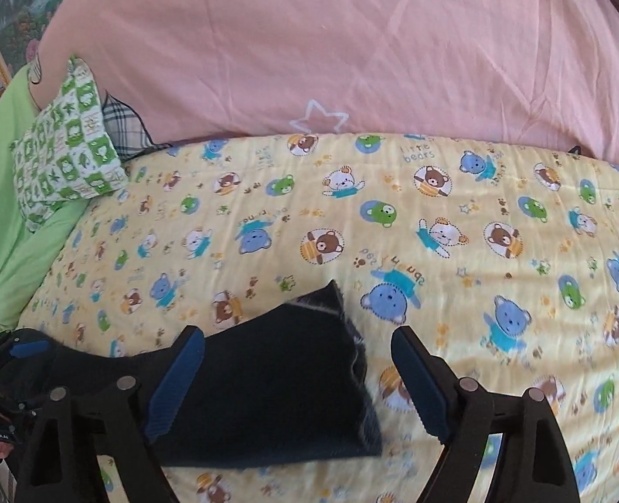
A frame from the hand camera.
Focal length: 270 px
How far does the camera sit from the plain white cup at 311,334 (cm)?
This image doesn't seem to have a plain white cup in it.

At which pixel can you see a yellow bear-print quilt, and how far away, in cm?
453,238, 16.4 centimetres

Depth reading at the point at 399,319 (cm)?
Around 14.9 centimetres.

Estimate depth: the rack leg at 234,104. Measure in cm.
I can't answer that: there isn't a rack leg in the photo.

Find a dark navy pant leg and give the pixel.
283,386

